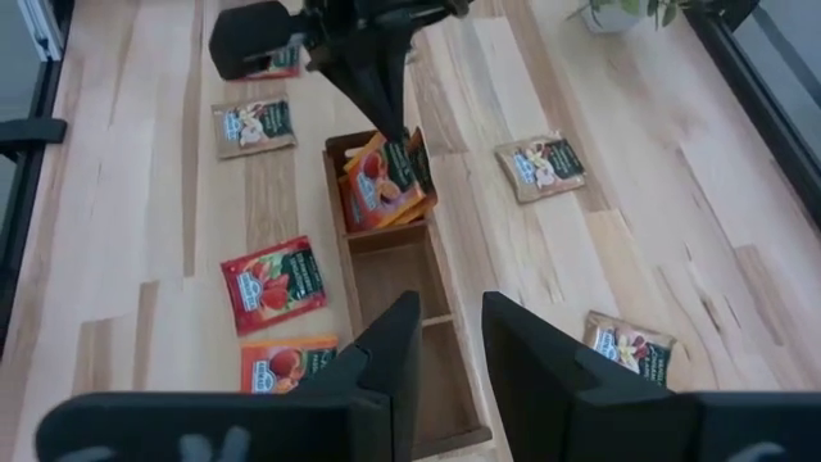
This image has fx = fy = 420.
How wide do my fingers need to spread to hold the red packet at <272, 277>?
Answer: Best guess: 7.2 cm.
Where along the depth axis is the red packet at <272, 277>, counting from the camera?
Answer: Around 35.2 cm.
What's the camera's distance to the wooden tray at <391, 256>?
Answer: 36.3 cm, roughly.
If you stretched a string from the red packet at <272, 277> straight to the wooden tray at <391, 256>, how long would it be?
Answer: Around 10.2 cm.
